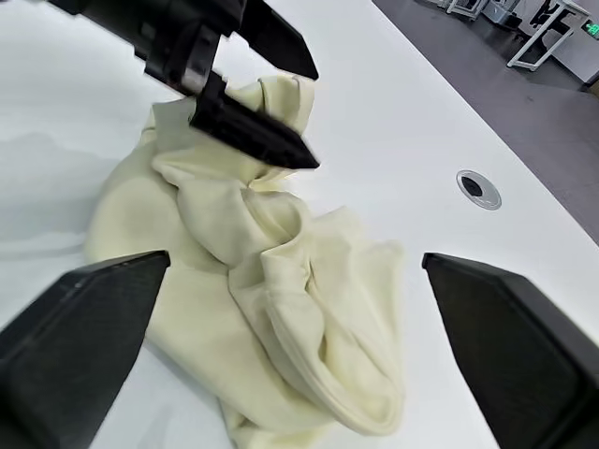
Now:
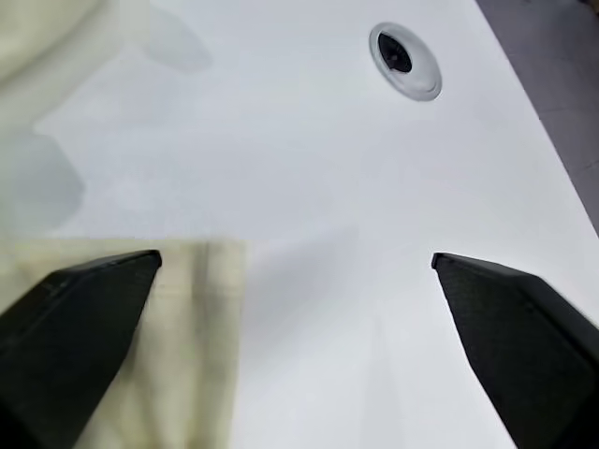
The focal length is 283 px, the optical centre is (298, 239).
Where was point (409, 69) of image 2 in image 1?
[481, 194]
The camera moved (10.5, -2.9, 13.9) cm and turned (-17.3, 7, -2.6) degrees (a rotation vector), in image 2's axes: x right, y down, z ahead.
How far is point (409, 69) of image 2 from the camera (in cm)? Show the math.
In image 1: (481, 194)
Lens distortion: small
Without the rotation = (481, 194) rotated by (17.3, -7, 2.6) degrees = (453, 114)
Shift in y = 114 - 69 = 45 px
Pixels from centre = 114 - 239 = -125 px
Depth = (focal length * move down - pixels from centre * move ahead) / shift = (283 * (-2.9) - (-125) * 13.9) / 45 = (-820.7 - (-1737.5)) / 45 = 916.8 / 45 = 20.4 cm
